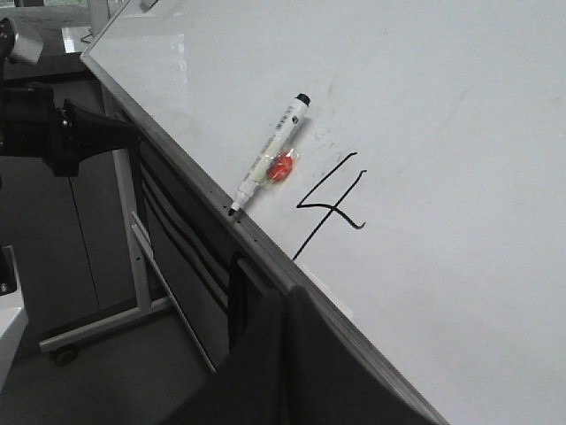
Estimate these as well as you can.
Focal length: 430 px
1. Where in the image do you see the marker, and how far from the camera (in centimeters)? Don't guess: give 'unknown' if it isn't shown.
(270, 156), 39.0cm
2. How far does the spot at (112, 288) lie from the point of view of this shot? Measure in centimeters.
127.4cm
